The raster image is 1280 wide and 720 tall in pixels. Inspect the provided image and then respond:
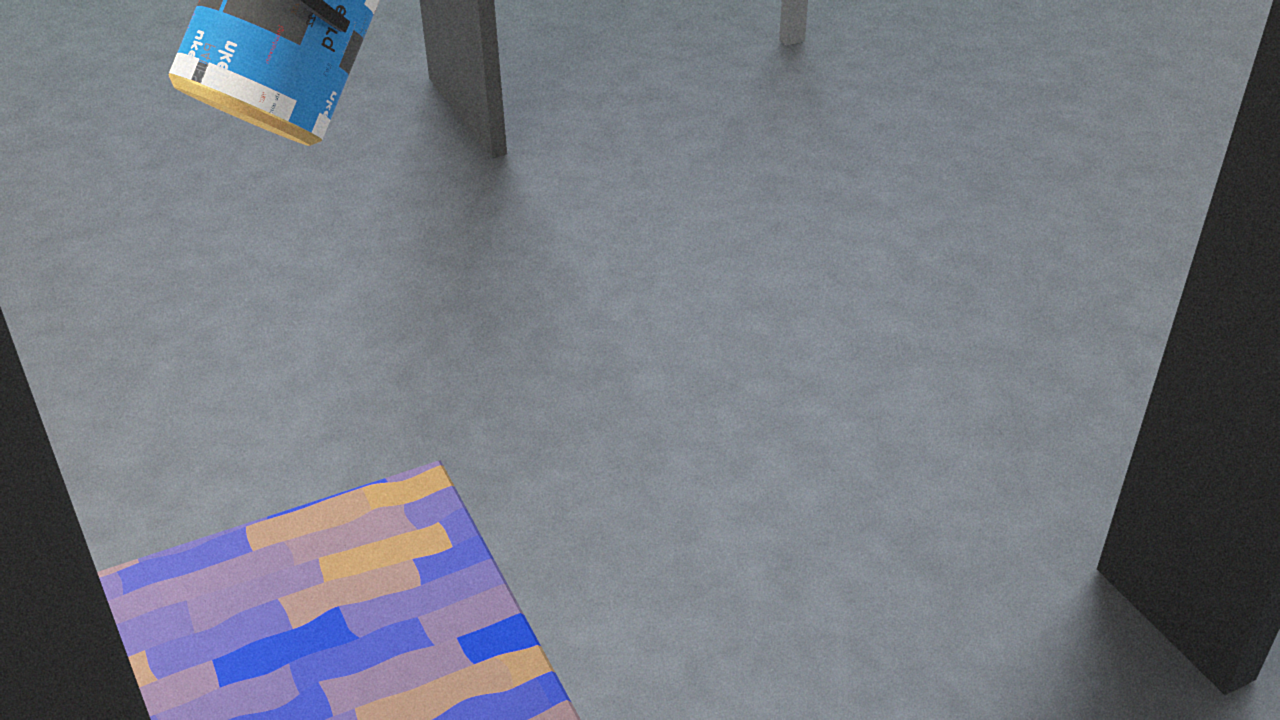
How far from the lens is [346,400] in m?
2.150

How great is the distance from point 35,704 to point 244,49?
0.332 metres

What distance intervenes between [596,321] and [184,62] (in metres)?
1.731

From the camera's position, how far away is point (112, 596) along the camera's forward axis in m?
0.716

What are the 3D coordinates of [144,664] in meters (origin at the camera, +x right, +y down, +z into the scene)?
(-0.259, 0.159, 0.679)

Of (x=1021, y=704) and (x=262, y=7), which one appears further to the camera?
(x=1021, y=704)

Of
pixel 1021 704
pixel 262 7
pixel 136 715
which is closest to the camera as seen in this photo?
pixel 136 715

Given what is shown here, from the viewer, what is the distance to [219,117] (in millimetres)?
2912

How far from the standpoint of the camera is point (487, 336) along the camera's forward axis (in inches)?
89.76

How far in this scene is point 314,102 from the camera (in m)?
0.597

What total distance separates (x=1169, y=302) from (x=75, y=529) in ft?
7.484

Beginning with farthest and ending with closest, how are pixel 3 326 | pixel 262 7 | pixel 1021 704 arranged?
pixel 1021 704 > pixel 262 7 > pixel 3 326

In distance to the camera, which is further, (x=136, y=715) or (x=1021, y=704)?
(x=1021, y=704)

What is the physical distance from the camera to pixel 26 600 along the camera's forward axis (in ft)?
1.052

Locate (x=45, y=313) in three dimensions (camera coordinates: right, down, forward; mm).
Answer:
(-1072, -84, 2346)

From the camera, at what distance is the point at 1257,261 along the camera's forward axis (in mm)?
1422

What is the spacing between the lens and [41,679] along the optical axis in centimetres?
33.3

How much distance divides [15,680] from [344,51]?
0.356m

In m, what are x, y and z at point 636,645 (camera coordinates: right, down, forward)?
(-0.005, 0.384, 1.749)

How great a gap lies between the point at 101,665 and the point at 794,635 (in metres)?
1.477

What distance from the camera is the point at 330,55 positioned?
595 mm
